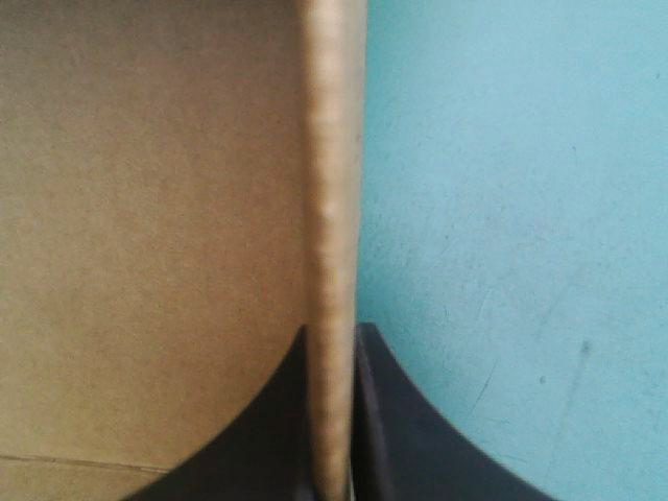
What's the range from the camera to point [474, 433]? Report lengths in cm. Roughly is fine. 35 centimeters.
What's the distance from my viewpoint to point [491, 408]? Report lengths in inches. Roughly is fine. I'd estimate 14 inches.
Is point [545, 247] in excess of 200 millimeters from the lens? Yes.
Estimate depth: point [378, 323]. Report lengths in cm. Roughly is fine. 38 centimeters or so.
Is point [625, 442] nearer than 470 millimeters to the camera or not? Yes.
